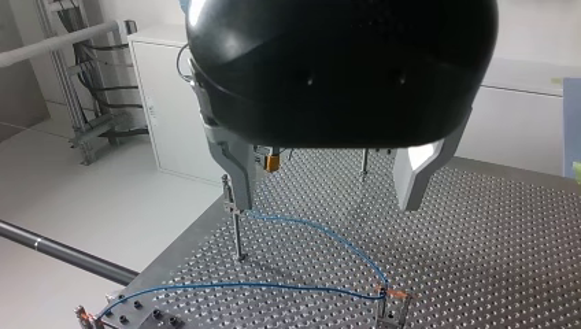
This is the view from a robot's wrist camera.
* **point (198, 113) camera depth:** 191.5 centimeters
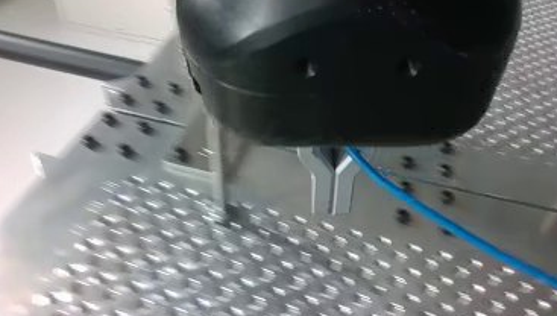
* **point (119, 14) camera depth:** 176.8 centimeters
